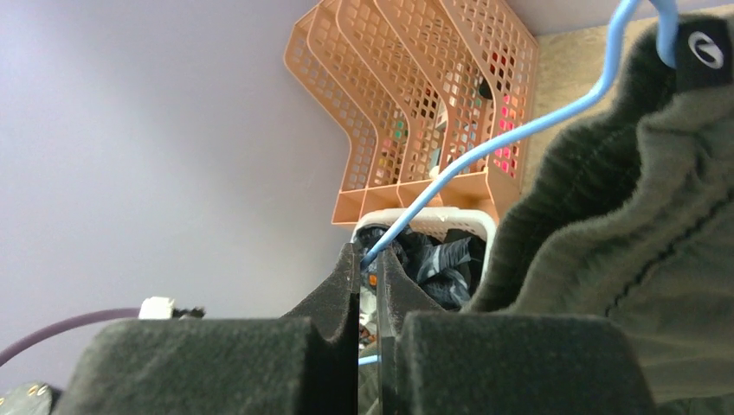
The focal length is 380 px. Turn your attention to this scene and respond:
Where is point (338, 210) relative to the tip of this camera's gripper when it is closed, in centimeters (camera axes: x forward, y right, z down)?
(56.7, -6.7, -2.1)

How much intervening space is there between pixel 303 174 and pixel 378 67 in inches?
10.09

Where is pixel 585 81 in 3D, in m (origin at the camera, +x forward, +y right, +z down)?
(0.517, 0.294, -0.184)

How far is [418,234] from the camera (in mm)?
521

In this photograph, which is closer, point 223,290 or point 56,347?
point 56,347

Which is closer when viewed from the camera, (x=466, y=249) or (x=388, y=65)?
(x=466, y=249)

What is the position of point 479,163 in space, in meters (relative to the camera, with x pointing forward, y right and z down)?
(0.593, 0.167, -0.079)

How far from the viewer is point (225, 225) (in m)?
0.68

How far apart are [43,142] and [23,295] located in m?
0.22

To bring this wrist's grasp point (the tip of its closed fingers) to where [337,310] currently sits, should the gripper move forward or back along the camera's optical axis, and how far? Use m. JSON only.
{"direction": "back", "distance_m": 0.067}

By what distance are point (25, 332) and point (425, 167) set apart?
658 millimetres

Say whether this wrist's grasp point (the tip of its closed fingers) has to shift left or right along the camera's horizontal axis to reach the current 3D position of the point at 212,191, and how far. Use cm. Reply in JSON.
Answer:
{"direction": "left", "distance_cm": 28.1}

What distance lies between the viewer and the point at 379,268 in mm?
116

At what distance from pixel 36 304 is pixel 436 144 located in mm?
666

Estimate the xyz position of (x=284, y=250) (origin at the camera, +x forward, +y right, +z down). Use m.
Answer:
(0.762, -0.182, 0.074)

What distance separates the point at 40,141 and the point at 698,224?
68.9 centimetres

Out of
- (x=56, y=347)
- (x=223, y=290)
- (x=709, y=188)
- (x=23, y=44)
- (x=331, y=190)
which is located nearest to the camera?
(x=709, y=188)

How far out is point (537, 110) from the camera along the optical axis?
0.56 metres

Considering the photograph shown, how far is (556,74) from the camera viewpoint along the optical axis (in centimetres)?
55.8

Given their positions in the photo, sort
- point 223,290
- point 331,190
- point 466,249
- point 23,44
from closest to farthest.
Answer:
point 466,249
point 23,44
point 223,290
point 331,190

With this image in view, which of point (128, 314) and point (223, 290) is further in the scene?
point (223, 290)

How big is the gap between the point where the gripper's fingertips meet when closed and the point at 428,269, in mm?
316

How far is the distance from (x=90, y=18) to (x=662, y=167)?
2.213ft

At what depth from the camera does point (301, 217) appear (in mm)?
768

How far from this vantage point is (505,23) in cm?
53.4

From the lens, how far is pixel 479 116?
61.8cm

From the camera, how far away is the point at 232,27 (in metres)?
0.62
